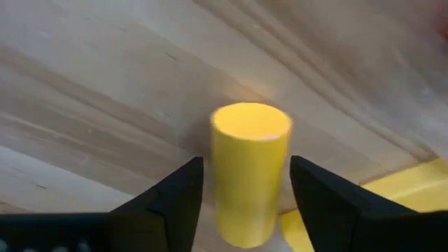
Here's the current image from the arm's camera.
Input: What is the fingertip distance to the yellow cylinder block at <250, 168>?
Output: 21 millimetres.
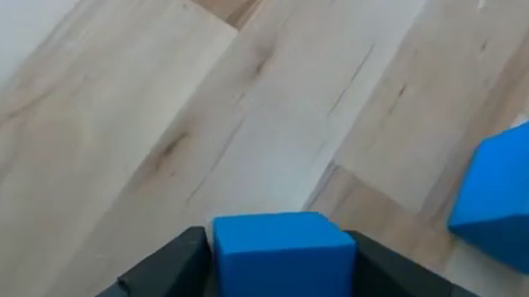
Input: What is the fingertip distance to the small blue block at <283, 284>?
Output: 22 millimetres.
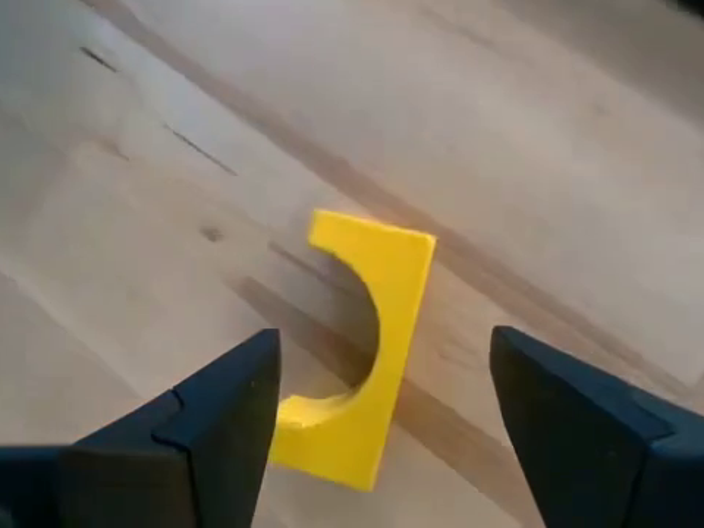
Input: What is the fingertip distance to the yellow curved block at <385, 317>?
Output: 7 millimetres.
